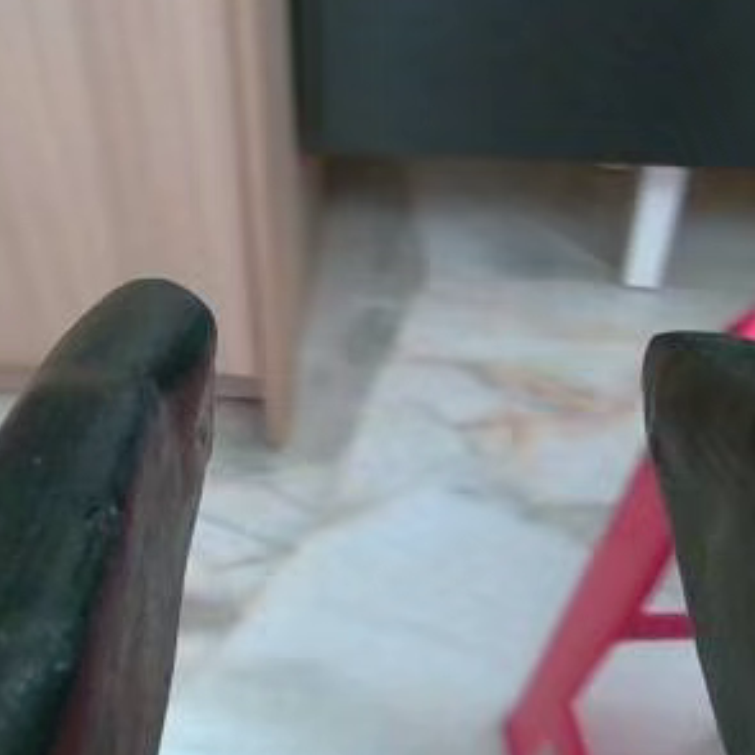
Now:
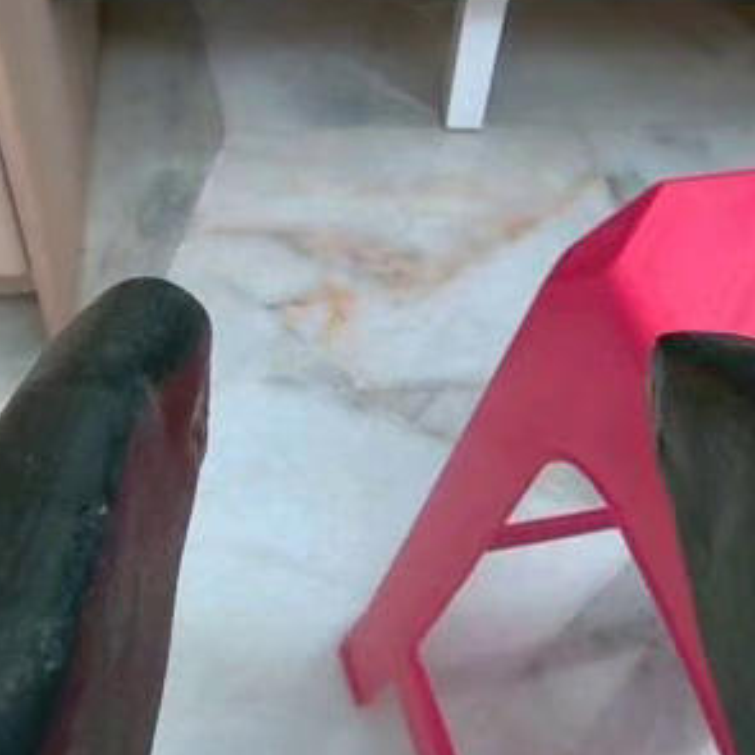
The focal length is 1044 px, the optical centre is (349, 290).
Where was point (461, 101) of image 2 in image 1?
[639, 262]
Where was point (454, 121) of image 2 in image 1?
[631, 280]
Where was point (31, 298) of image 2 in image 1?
[256, 402]
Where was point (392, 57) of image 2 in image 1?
[577, 222]
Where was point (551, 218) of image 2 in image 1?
hidden
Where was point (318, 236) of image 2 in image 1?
[504, 371]
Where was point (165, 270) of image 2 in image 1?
[368, 389]
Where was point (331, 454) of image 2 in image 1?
[505, 557]
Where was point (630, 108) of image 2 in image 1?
out of view
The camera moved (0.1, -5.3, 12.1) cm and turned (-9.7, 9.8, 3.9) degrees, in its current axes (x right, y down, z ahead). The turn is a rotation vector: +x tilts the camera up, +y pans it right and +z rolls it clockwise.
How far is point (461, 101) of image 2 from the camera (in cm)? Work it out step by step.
Match in image 1: (639, 262)
Lens distortion: small
With the camera's turn undone = (639, 262) rotated by (9.7, -9.8, -3.9) degrees = (449, 72)
Parallax in y = 72 - 101 = -29 px
Pixels from centre = 72 - 290 = -218 px
Depth = (focal length * move down - pixels from centre * move ahead) / parallax = (1044 * (-5.3) - (-218) * 12.1) / (-29) = (-5533.2 - (-2637.8)) / (-29) = -2895.4 / (-29) = 99.8 cm
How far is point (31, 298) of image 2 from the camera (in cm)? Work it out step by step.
Match in image 1: (256, 402)
Lens distortion: small
With the camera's turn undone = (256, 402) rotated by (9.7, -9.8, -3.9) degrees = (74, 238)
Parallax in y = 238 - 298 = -60 px
Pixels from centre = 238 - 290 = -52 px
Depth = (focal length * move down - pixels from centre * move ahead) / parallax = (1044 * (-5.3) - (-52) * 12.1) / (-60) = (-5533.2 - (-629.2)) / (-60) = -4904 / (-60) = 81.7 cm
